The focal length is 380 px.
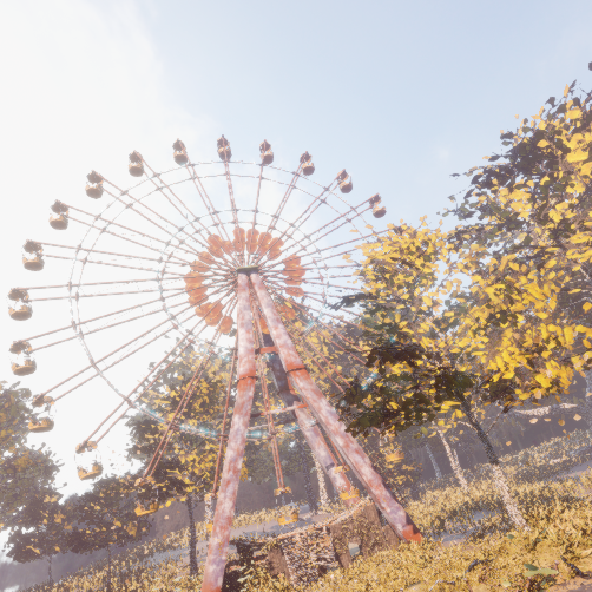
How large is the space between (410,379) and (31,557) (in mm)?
53013

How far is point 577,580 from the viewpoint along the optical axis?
592 inches

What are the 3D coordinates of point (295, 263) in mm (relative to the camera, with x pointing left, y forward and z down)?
(82, 41541, -3340)

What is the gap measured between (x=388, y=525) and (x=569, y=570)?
569 inches

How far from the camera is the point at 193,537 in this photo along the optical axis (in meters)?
37.5

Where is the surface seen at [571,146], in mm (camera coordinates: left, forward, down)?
(-21604, 30688, -11539)

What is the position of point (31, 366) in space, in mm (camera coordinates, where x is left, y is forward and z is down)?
(22485, 31629, 6077)

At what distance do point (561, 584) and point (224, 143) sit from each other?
52513 millimetres

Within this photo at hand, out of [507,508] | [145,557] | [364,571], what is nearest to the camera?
[507,508]

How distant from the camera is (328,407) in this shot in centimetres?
3046

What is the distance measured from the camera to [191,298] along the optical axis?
128 feet

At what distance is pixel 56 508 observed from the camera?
5018 cm

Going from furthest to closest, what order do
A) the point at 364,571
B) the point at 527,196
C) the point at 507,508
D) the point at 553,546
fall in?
the point at 527,196 → the point at 364,571 → the point at 507,508 → the point at 553,546

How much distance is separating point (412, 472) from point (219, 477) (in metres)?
25.2

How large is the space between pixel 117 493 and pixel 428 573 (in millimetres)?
37431

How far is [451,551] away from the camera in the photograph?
21.1 meters

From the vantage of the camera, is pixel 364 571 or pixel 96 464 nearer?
pixel 364 571

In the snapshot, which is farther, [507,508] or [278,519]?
[278,519]

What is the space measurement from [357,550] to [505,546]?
18.4 metres

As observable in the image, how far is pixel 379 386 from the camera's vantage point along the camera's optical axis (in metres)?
21.7

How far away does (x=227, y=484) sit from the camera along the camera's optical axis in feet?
84.7

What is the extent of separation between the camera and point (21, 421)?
5209cm

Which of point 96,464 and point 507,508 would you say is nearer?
point 507,508
